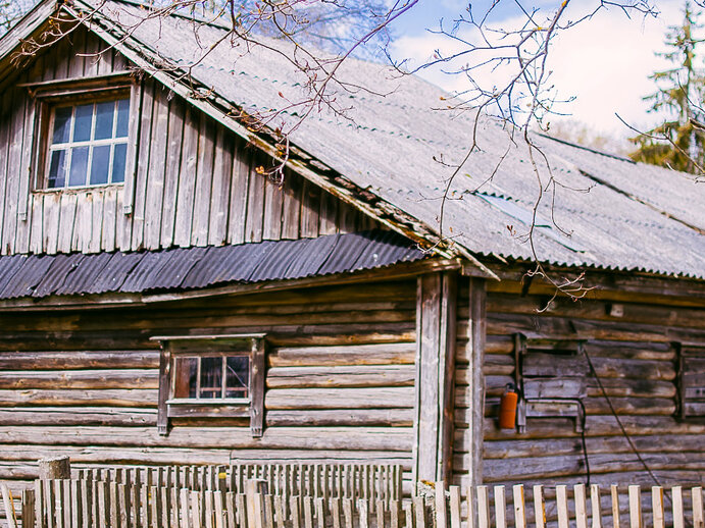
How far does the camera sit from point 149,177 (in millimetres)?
12080

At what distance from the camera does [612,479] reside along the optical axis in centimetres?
1224

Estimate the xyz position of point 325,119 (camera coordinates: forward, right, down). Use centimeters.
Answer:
(1262, -29, -158)

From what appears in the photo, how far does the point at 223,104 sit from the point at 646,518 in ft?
20.7

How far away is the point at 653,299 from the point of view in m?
12.7

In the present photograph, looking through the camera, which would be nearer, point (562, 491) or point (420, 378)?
point (562, 491)

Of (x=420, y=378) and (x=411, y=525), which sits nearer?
(x=411, y=525)

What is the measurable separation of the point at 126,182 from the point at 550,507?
17.8 feet

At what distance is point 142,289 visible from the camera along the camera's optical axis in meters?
11.1

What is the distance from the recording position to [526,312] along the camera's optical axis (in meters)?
11.1

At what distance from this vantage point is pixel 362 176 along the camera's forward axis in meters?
10.3

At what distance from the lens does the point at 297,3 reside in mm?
6540

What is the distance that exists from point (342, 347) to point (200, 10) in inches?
354

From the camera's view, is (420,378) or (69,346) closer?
(420,378)

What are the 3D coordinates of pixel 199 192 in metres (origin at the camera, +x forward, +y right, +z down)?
(11.70, -1.55, -0.73)

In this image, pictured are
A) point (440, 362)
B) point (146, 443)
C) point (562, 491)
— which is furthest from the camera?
point (146, 443)

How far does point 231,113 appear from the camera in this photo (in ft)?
36.2

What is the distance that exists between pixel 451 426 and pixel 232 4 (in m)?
4.87

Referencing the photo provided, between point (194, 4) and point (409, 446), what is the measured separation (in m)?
4.86

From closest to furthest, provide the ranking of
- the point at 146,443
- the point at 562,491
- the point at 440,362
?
the point at 562,491 → the point at 440,362 → the point at 146,443

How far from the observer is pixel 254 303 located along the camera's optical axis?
11.3 meters

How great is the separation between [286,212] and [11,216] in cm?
369

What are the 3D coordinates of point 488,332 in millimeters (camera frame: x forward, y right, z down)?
(10653, 1234, 626)
